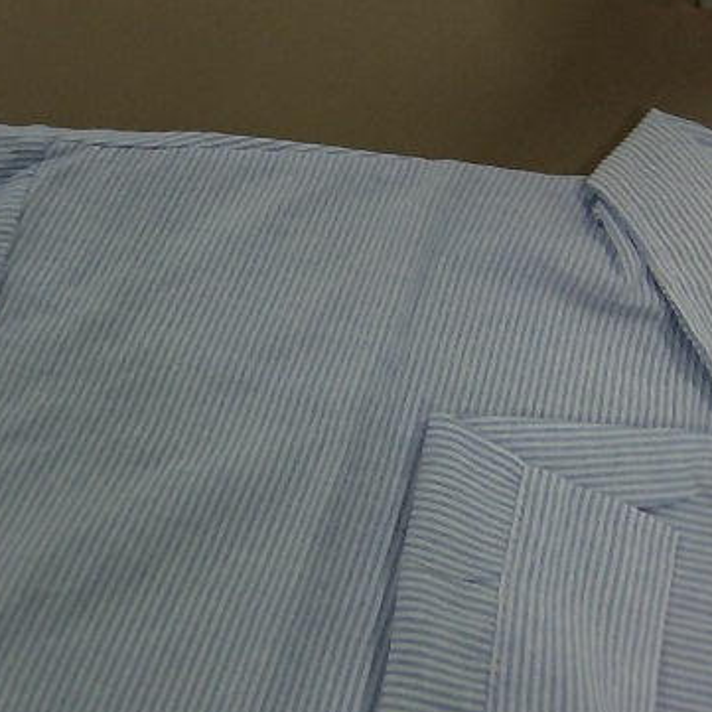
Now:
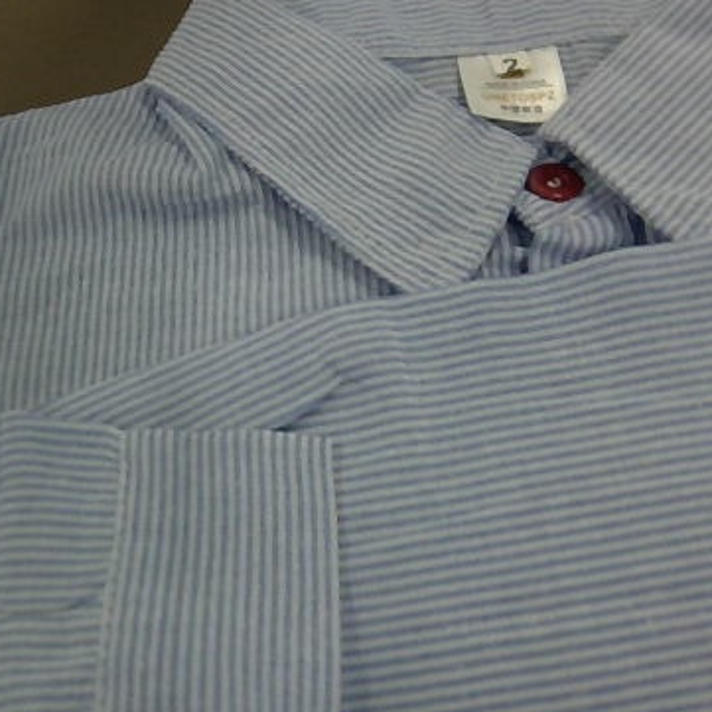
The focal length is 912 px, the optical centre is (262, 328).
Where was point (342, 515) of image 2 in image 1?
[673, 592]
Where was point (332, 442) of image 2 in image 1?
[679, 535]
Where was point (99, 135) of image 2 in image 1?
[538, 210]
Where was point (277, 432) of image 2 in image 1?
[640, 511]
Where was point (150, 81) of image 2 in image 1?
[594, 183]
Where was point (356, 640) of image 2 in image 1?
[664, 685]
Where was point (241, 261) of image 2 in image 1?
[631, 361]
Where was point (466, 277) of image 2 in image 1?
out of view
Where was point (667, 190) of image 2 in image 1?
out of view
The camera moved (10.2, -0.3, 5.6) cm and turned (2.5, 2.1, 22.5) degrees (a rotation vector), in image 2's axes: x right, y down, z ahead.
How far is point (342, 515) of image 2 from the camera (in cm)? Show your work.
Match in image 1: (673, 592)
Lens distortion: small
Corrected for the turn = (673, 592) rotated by (-2.5, -2.1, -22.5) degrees = (714, 459)
Shift in x = 714 - 342 = 372 px
Pixels from centre = 714 - 262 = 452 px
Depth = (focal length × move right - pixels from centre × move ahead) / shift = (912 × 10.2 - 452 × 5.6) / 372 = (9302.4 - 2531.2) / 372 = 6771.2 / 372 = 18.2 cm
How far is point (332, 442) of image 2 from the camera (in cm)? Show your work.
Match in image 1: (679, 535)
Lens distortion: small
Corrected for the turn = (679, 535) rotated by (-2.5, -2.1, -22.5) degrees = (697, 404)
Shift in x = 697 - 332 = 365 px
Pixels from centre = 697 - 262 = 435 px
Depth = (focal length × move right - pixels from centre × move ahead) / shift = (912 × 10.2 - 435 × 5.6) / 365 = (9302.4 - 2436) / 365 = 6866.4 / 365 = 18.8 cm
